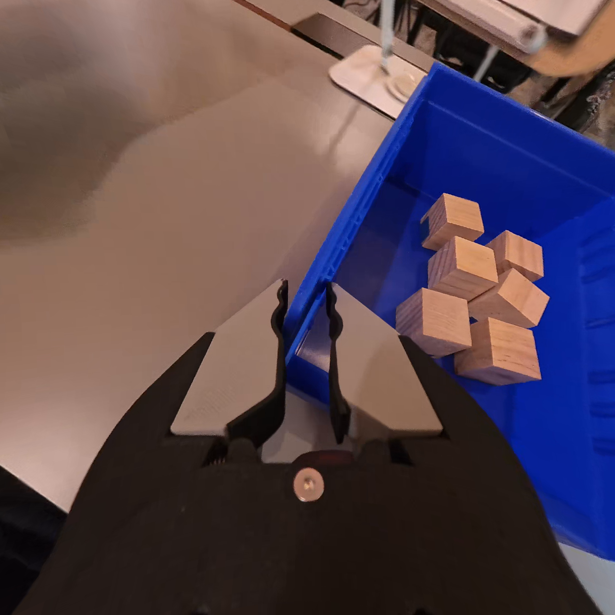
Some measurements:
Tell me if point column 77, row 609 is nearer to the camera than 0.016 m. No
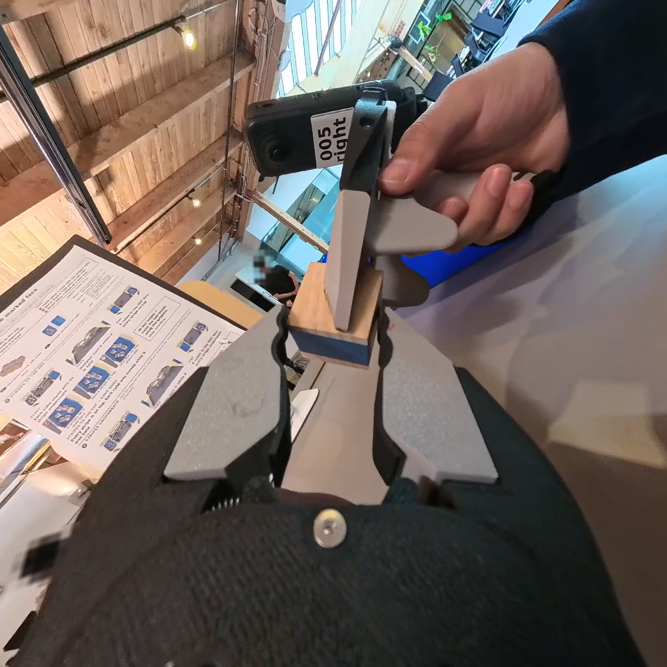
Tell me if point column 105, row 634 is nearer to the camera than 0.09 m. Yes
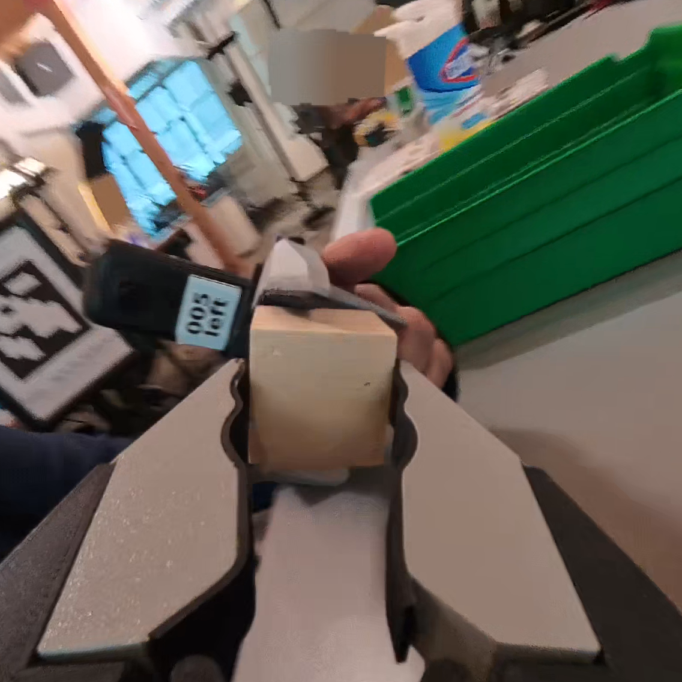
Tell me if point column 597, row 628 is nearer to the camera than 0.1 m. Yes
